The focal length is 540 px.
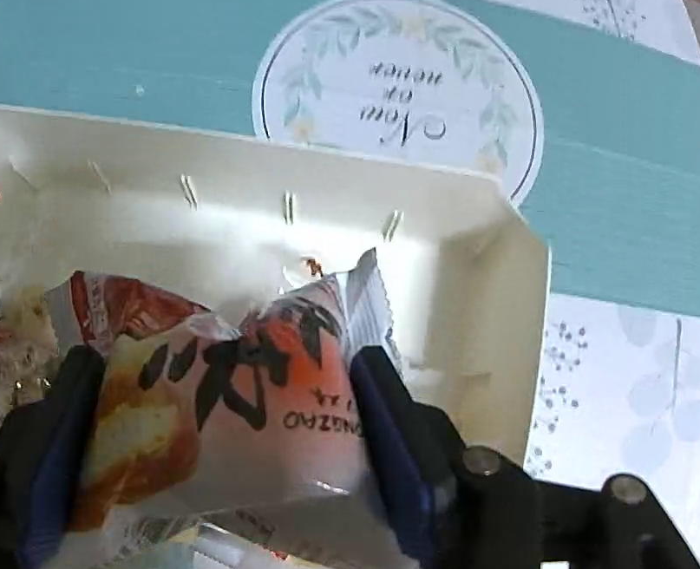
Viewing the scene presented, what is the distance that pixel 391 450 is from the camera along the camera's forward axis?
0.086 metres

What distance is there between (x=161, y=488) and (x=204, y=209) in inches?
9.58

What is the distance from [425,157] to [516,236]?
0.328ft

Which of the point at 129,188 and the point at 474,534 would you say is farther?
the point at 129,188

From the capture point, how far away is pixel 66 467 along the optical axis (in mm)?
75

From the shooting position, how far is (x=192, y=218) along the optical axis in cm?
30.4

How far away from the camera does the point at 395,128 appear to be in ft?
1.097

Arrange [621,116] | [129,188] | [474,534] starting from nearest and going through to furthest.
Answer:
1. [474,534]
2. [129,188]
3. [621,116]

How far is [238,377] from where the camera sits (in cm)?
9.2

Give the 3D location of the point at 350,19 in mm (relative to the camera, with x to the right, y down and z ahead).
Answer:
(8, -191, 353)

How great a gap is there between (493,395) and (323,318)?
0.169 meters

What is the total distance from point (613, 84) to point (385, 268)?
0.245 metres

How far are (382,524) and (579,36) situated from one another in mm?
414

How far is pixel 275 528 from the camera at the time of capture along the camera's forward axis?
0.089 metres

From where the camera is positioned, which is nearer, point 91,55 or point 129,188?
point 129,188

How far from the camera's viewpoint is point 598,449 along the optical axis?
29.9 cm

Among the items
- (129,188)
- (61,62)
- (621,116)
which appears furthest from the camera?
(621,116)

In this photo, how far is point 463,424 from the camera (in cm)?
27.6

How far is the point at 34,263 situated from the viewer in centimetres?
28.8

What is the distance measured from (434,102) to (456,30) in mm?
72

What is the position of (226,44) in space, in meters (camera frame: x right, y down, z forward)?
(-0.082, -0.169, 0.339)

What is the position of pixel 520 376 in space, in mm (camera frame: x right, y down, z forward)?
(78, 42, 230)

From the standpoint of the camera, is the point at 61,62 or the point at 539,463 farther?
the point at 61,62
